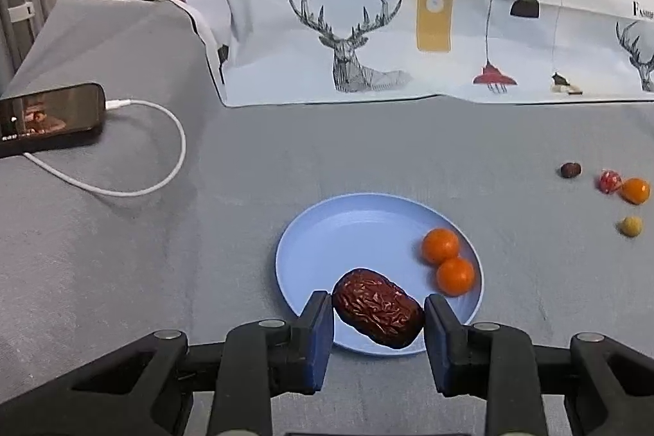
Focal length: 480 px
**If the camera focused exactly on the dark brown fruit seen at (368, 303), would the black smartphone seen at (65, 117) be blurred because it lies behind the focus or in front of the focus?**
behind the focus

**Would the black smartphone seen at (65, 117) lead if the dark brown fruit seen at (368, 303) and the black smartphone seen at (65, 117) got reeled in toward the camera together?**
no

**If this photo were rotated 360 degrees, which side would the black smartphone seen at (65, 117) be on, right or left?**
left

